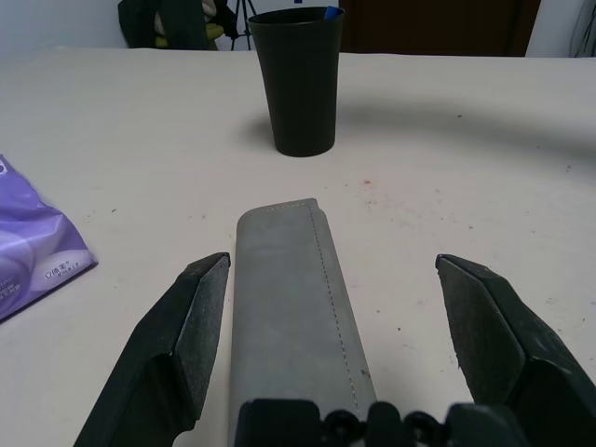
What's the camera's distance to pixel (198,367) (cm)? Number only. 8.8
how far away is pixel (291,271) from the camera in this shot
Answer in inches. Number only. 7.3
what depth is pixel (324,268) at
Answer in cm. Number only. 18.8
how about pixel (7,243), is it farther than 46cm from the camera No
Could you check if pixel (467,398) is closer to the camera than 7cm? No
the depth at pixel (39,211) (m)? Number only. 0.209
